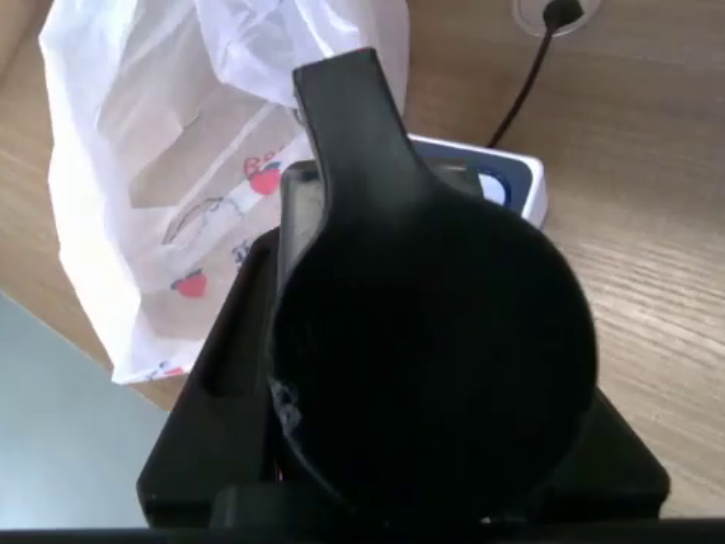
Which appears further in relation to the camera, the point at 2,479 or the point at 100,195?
the point at 2,479

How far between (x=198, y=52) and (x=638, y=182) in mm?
336

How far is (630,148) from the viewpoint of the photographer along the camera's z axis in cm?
32.2

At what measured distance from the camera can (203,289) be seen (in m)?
0.39

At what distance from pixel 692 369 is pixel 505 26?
0.26 m

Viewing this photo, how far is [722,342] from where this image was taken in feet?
0.93

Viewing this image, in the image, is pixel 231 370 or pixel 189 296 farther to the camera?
pixel 189 296

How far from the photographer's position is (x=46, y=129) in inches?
20.12

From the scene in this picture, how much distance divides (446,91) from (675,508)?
11.56 inches

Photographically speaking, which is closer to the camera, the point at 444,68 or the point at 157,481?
the point at 157,481

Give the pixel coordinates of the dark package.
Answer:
(426, 348)

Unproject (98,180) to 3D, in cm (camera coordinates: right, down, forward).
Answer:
(-17.3, -6.0, 31.1)

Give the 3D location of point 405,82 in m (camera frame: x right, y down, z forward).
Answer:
(0.032, -0.144, 0.379)

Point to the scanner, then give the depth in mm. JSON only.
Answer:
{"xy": [493, 170], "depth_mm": 274}

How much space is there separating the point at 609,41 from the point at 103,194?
0.35 meters

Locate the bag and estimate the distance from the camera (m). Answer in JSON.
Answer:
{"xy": [154, 197], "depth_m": 0.430}

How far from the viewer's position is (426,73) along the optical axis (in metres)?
0.38

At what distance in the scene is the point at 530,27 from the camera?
0.36 m

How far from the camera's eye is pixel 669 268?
0.30 m

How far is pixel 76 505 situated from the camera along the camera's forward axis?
1264mm
